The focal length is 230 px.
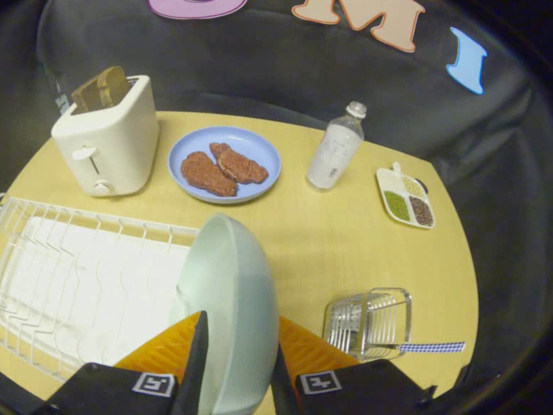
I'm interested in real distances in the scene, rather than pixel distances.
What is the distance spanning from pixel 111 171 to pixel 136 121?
9.5 cm

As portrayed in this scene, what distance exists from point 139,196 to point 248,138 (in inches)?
9.85

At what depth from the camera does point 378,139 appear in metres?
0.690

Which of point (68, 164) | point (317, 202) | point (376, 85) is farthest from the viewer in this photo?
point (376, 85)

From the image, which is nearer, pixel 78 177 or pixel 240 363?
pixel 240 363

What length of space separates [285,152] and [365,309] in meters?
0.383

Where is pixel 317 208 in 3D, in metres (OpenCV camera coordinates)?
(0.072, 0.001, 0.408)

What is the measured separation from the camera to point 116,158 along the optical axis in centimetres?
26.6

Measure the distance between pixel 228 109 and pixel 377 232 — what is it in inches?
22.47

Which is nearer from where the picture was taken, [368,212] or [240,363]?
[240,363]

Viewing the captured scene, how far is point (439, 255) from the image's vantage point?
41.8cm

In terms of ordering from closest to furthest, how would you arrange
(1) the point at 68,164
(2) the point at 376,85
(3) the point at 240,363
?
(3) the point at 240,363 < (1) the point at 68,164 < (2) the point at 376,85

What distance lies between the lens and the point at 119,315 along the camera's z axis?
0.217 m

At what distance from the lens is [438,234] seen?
45.5 cm

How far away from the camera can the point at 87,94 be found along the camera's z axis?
232 millimetres

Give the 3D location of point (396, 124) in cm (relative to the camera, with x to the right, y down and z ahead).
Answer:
(38.5, -30.0, 62.3)

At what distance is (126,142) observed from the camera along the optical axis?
0.263 m

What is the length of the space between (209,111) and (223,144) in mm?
318

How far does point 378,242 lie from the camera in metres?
0.393

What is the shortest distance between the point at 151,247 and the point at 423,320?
48.4 centimetres

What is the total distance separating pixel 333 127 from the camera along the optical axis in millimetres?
342

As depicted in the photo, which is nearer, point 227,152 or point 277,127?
point 227,152

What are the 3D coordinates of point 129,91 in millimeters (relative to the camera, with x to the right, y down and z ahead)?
(-246, -245, 306)
